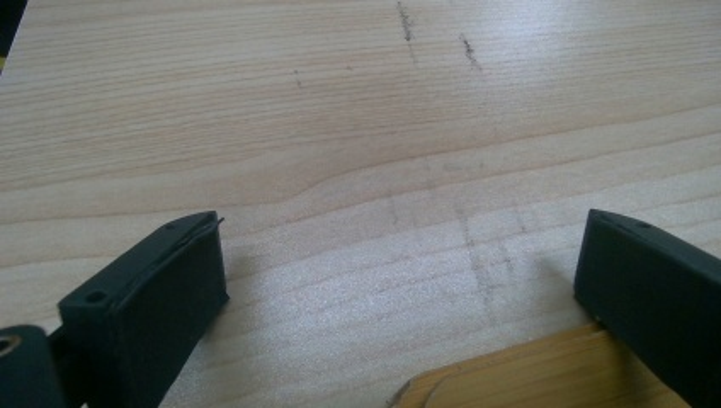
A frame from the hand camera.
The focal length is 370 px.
| lens-to-wooden board at (519,374) distance (centimeters) | 8 |
| more distant: pixel (99,196) or pixel (488,72) | pixel (488,72) |
| pixel (43,184) z-depth (centimeters) | 11 |
